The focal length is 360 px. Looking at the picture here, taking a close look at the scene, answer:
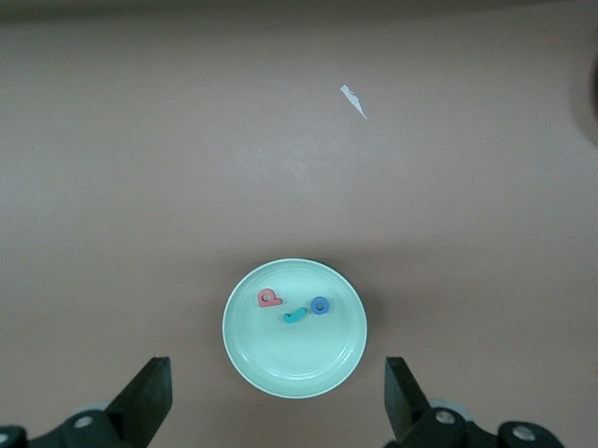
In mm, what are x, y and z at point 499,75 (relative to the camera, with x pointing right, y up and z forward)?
(264, 205, 481)

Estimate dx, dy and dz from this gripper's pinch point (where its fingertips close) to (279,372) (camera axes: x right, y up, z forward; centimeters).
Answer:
(-2.1, -14.6, 35.5)

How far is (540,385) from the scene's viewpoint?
513mm

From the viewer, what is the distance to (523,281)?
502 millimetres

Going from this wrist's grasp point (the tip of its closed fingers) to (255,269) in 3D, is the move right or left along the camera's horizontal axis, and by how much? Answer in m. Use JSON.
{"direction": "left", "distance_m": 0.056}

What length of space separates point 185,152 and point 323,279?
10.35 inches

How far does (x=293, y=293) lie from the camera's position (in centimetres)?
51.3

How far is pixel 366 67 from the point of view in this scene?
48.7cm

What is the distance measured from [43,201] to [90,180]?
0.08 meters

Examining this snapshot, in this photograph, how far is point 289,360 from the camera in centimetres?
52.0

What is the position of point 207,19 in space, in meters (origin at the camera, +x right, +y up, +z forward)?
(-0.128, 0.286, 0.490)

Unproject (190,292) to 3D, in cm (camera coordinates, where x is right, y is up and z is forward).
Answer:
(-16.2, -9.4, 52.4)

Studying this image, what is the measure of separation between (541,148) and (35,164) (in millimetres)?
710

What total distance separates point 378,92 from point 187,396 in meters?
0.52

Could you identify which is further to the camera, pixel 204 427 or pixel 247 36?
pixel 204 427

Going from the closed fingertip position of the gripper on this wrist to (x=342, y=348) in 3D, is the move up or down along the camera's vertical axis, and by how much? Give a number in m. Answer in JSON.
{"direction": "down", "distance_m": 0.109}

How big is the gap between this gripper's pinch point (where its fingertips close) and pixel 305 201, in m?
0.36

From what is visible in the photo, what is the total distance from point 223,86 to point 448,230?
368 millimetres

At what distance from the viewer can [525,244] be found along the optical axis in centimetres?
49.8

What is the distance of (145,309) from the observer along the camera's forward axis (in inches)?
20.83

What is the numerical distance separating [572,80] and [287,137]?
1.269ft

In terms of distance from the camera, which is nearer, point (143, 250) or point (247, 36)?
point (247, 36)

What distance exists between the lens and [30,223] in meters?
0.53

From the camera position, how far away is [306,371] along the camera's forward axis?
51.9cm
